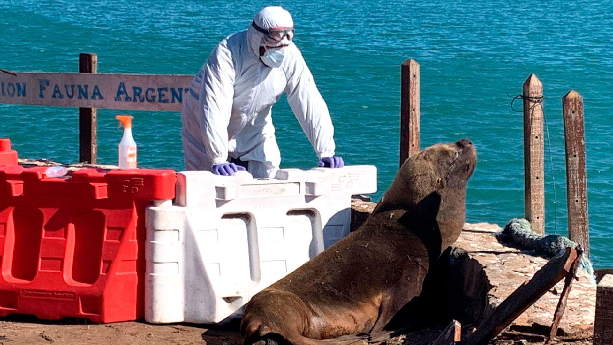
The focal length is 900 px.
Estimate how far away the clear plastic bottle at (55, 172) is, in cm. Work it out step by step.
Opposite edges: (44, 171), (67, 171)
Real size ≈ 16.3 cm
Apparent size = 67 - 44 = 23 px
Depth = focal length · real size / apparent size = 900 · 16.3 / 23 = 637.8 cm
